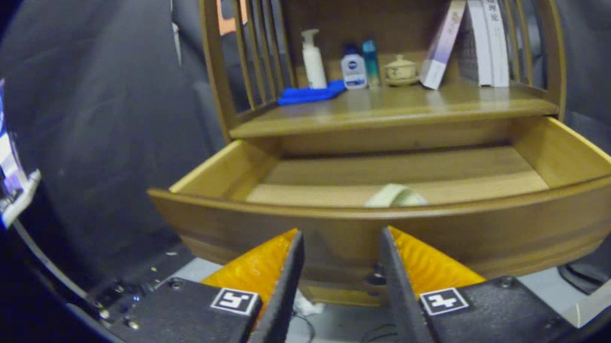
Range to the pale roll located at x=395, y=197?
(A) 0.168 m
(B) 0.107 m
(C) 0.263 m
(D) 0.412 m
C
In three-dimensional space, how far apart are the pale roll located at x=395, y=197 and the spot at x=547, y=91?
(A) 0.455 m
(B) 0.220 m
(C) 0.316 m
C
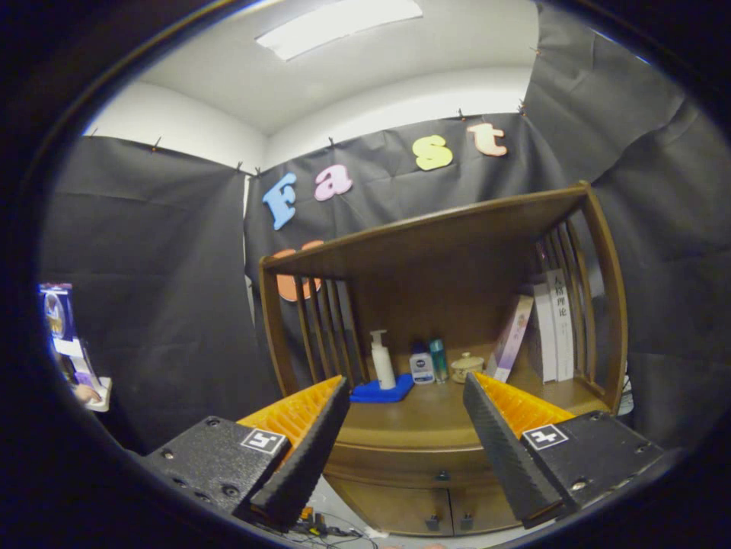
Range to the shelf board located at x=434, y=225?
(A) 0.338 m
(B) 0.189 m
A
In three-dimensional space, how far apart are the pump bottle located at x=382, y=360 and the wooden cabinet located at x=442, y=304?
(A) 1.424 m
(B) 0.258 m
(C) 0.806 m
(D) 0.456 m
B
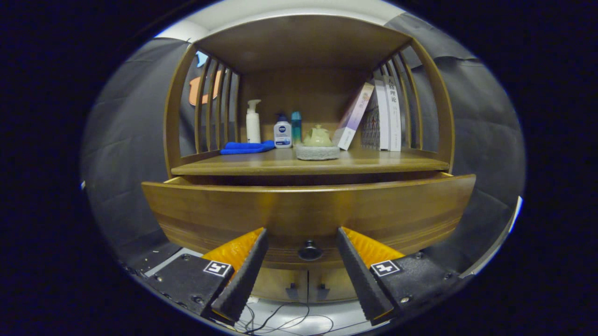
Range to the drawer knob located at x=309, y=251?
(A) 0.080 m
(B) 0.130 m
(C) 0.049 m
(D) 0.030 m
B
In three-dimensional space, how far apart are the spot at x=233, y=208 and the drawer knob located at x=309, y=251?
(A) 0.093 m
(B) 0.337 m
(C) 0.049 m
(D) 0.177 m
A
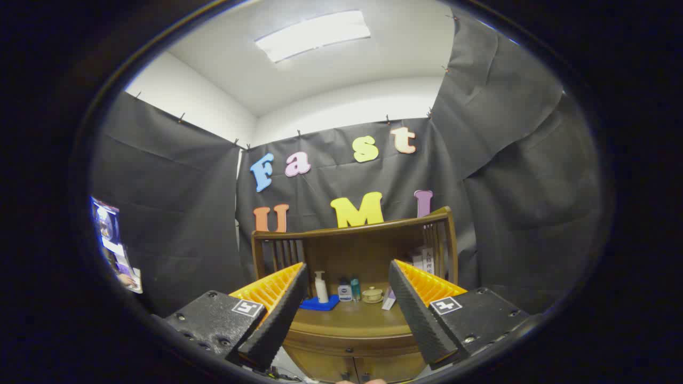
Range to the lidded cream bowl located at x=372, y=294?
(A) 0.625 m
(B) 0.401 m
A
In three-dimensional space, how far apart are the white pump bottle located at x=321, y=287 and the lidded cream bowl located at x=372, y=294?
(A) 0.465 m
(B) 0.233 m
B
